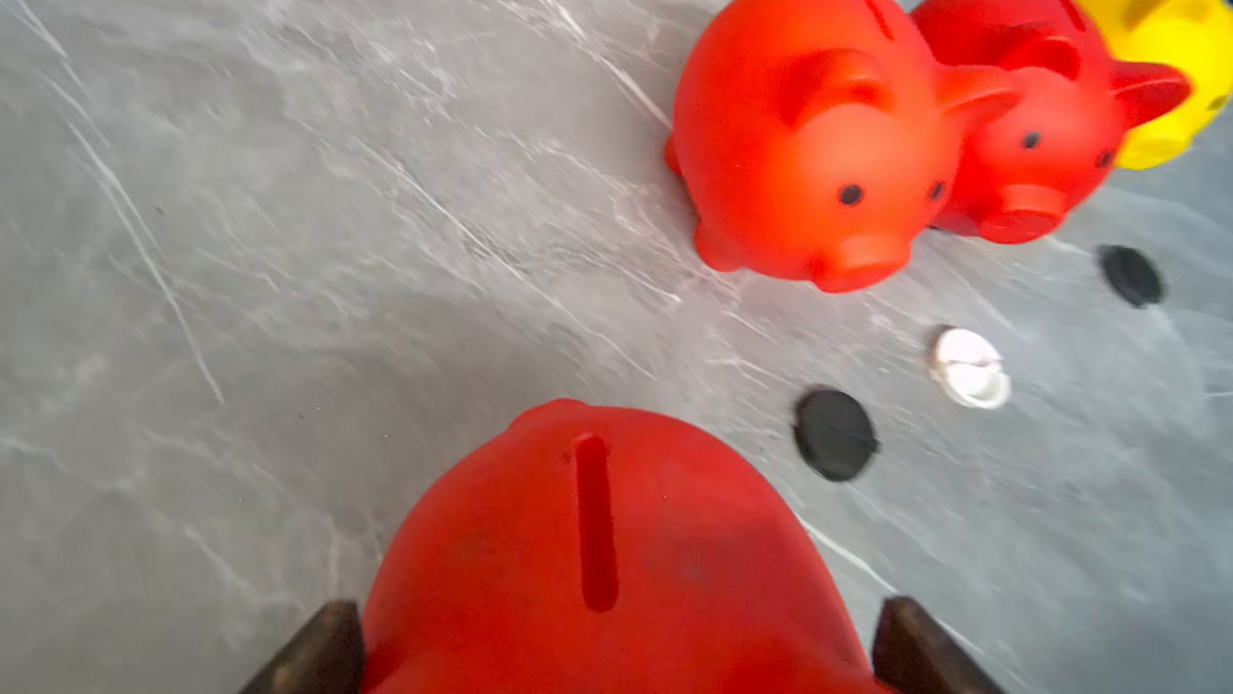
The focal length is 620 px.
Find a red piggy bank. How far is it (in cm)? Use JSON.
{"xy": [823, 118], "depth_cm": 20.1}
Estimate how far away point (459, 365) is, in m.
0.226
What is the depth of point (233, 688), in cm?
17.0
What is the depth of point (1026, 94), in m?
0.245
